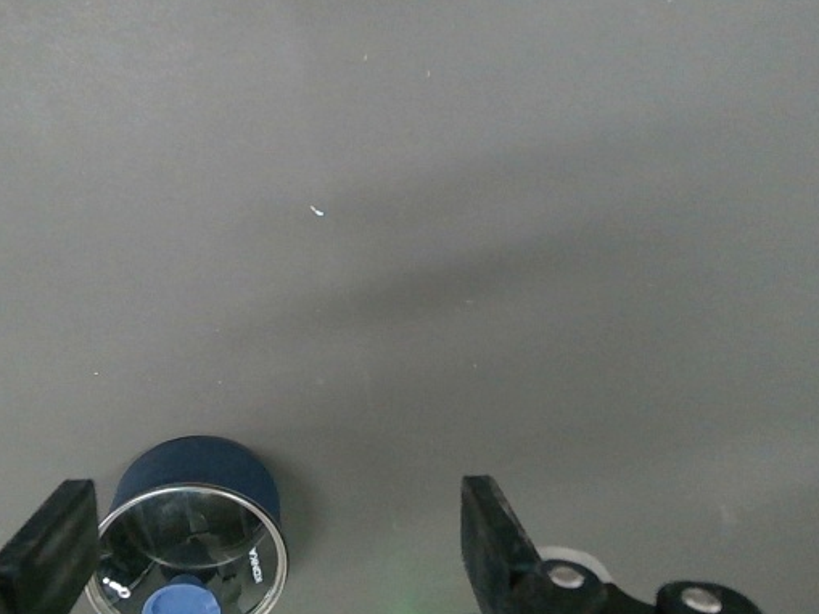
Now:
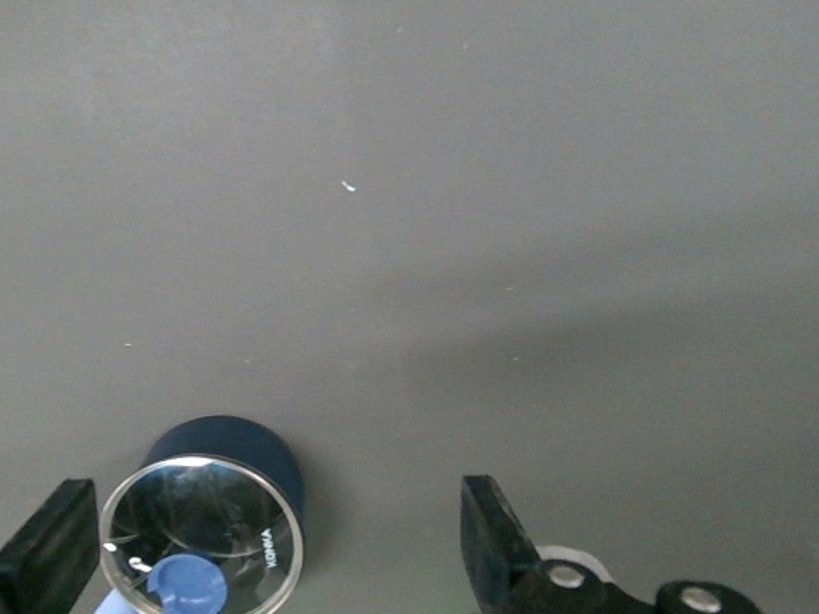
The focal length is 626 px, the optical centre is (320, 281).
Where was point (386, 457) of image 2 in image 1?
[357, 462]
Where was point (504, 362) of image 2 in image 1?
[465, 369]
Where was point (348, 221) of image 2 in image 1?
[317, 243]
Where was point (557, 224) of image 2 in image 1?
[514, 240]
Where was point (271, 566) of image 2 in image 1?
[258, 582]
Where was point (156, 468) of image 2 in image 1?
[139, 501]
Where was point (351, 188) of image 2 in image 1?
[319, 213]
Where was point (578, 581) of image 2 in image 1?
on the gripper
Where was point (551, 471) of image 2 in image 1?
[507, 464]
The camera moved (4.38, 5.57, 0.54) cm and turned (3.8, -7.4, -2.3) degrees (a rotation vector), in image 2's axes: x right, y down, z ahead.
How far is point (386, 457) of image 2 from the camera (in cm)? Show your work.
In image 1: (357, 462)
Lens distortion: small
Without the rotation = (357, 462) rotated by (-3.8, 7.4, 2.3) degrees = (432, 514)
Shift in y = 514 - 457 = 57 px
Pixels from centre = 514 - 281 = 233 px
Depth = (focal length · move down - pixels from centre · move ahead) / shift = (626 · 5.57 - 233 · 0.54) / 57 = (3486.82 - 125.82) / 57 = 3361 / 57 = 59.0 cm
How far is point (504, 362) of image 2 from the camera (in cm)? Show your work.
In image 1: (465, 369)
Lens distortion: small
Without the rotation = (465, 369) rotated by (-3.8, 7.4, 2.3) degrees = (551, 424)
Shift in y = 424 - 362 = 62 px
Pixels from centre = 424 - 281 = 143 px
Depth = (focal length · move down - pixels from centre · move ahead) / shift = (626 · 5.57 - 143 · 0.54) / 62 = (3486.82 - 77.22) / 62 = 3409.6 / 62 = 55.0 cm
